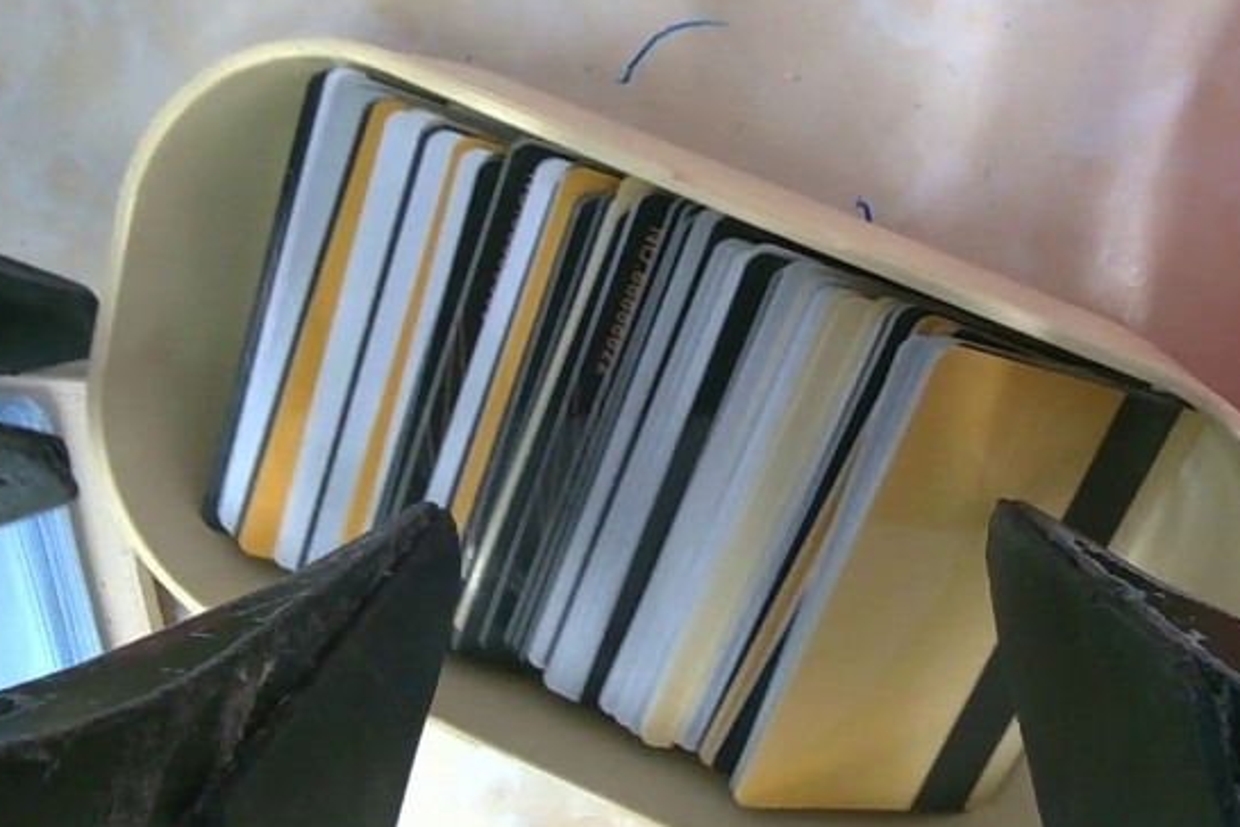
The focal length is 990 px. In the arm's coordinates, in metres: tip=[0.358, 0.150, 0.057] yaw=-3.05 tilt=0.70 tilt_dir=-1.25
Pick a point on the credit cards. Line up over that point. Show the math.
Credit cards: pixel (648, 469)
Where the gripper would land: (727, 511)
Offset right in the image ≈ -0.012 m
Offset up in the image ≈ 0.006 m
Image right, in the arm's axes = (cos(yaw), sin(yaw)) = (cos(-3.05), sin(-3.05)) = (-0.996, -0.091)
Image up, in the arm's axes = (-sin(yaw), cos(yaw)) = (0.091, -0.996)
Move = offset right × image right + offset up × image up = -0.012 × (-0.996, -0.091) + 0.006 × (0.091, -0.996) = (0.012, -0.005) m
Goal = tip + move = (0.358, 0.150) + (0.012, -0.005) = (0.370, 0.145) m
Distance to move = √(0.012² + (-0.005)²) = 0.013 m
Lined up before the move (within 0.02 m)? 0.013 < 0.02, so yes
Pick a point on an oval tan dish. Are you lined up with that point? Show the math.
Oval tan dish: pixel (160, 289)
Where the gripper would land: (727, 511)
Offset right in the image ≈ -0.097 m
Offset up in the image ≈ 0.032 m
Image right, in the arm's axes = (cos(yaw), sin(yaw)) = (cos(-3.05), sin(-3.05)) = (-0.996, -0.091)
Image up, in the arm's axes = (-sin(yaw), cos(yaw)) = (0.091, -0.996)
Move = offset right × image right + offset up × image up = -0.097 × (-0.996, -0.091) + 0.032 × (0.091, -0.996) = (0.100, -0.023) m
Goal = tip + move = (0.358, 0.150) + (0.100, -0.023) = (0.458, 0.127) m
Distance to move = √(0.100² + (-0.023)²) = 0.103 m
Lined up (within 0.02 m)? 0.103 ≥ 0.02, so no
